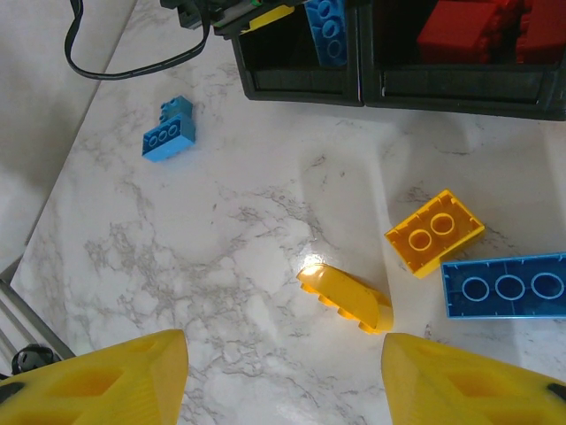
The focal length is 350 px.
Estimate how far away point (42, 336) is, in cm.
44.7
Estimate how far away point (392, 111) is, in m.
0.271
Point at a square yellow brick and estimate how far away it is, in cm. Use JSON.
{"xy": [433, 232], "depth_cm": 21.1}
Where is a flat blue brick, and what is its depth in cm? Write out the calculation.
Pixel: (504, 285)
Endpoints: (503, 258), (503, 317)
Size in the image = 317 − 258 = 59 px
True size ≈ 3.1 cm
Depth = focal length × true size / size in the image = 350 × 3.1 / 59 = 18.4 cm
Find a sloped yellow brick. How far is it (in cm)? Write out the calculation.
Pixel: (345, 298)
Endpoints: (306, 266), (393, 325)
Size in the image = √((393 − 306)² + (325 − 266)²) = 105 px
True size ≈ 6.6 cm
Depth = focal length × true size / size in the image = 350 × 6.6 / 105 = 22.0 cm
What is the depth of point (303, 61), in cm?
33.1
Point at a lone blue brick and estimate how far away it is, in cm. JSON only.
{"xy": [168, 133], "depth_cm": 39.3}
